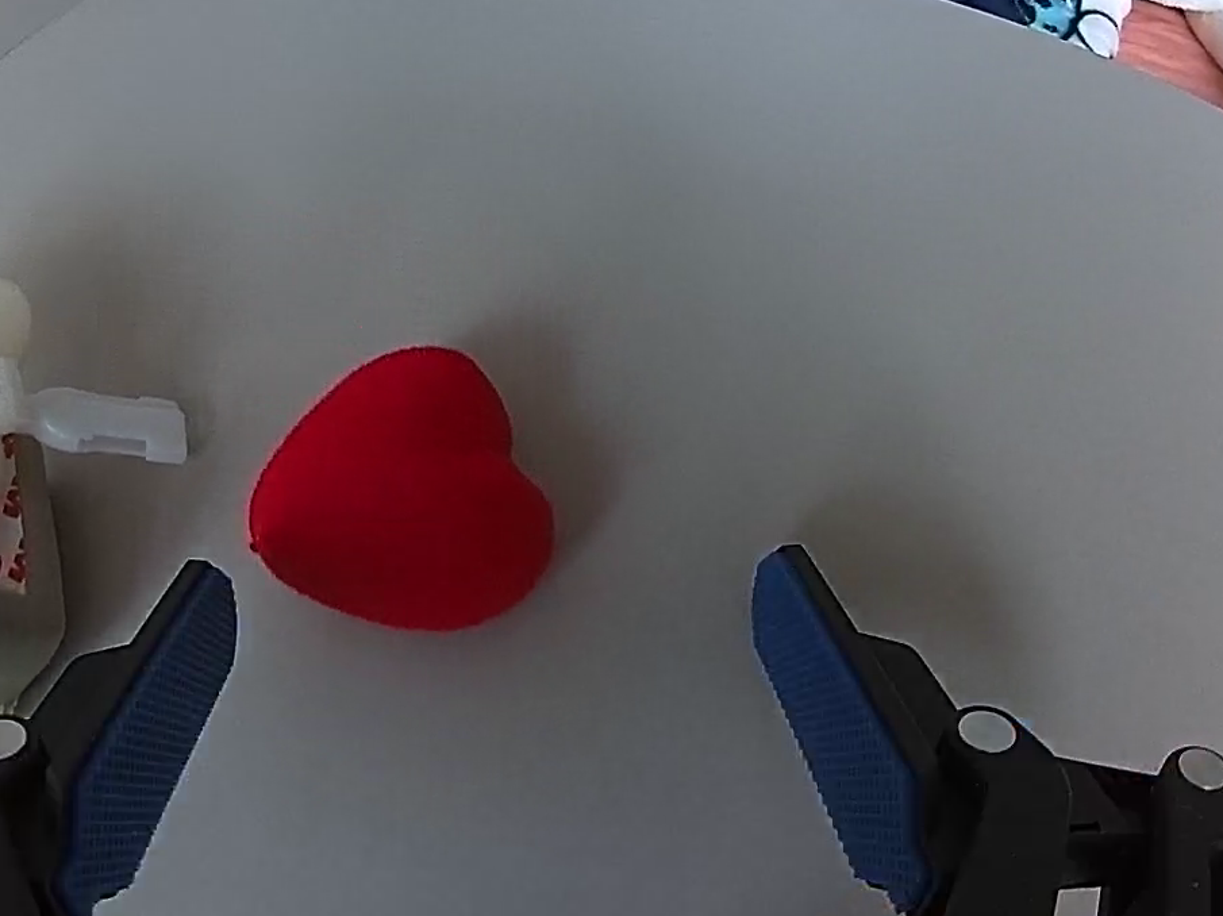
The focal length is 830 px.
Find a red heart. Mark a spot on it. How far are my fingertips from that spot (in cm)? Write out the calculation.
Where the fingertips would meet: pixel (501, 583), depth ~ 12.9 cm
Red heart: pixel (397, 505), depth ~ 12.0 cm
Forward = object depth - fingertip depth = 12.0 - 12.9 = -0.9 cm
Right of the fingertips ~ -1.5 cm
Down from the fingertips ~ -1.4 cm
Distance = sqrt(forward**2 + right**2 + down**2) = sqrt((-0.9)**2 + (-1.5)**2 + (-1.4)**2) = 2.2 cm
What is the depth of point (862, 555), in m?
0.122
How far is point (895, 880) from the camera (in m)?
0.063
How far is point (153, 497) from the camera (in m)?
0.155
